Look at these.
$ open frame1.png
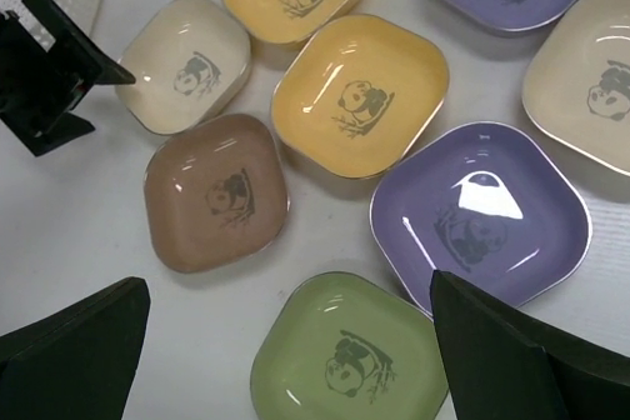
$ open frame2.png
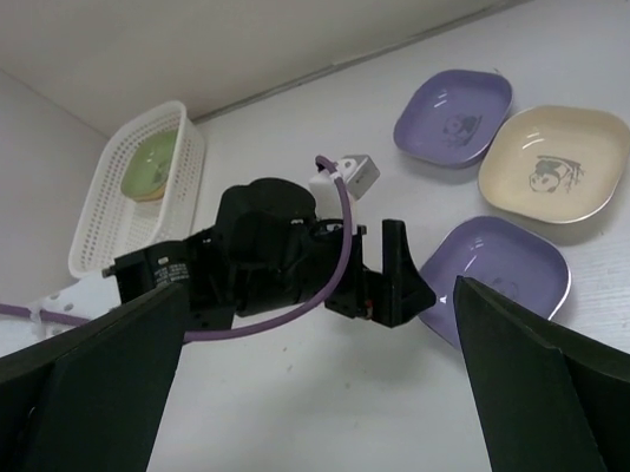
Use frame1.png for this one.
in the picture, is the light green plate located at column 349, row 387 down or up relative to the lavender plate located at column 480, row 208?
down
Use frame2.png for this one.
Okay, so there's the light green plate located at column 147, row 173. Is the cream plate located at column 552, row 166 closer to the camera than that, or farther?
closer
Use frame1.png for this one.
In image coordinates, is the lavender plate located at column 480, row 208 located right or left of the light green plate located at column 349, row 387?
right
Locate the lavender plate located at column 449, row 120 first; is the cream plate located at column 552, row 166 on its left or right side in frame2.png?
right
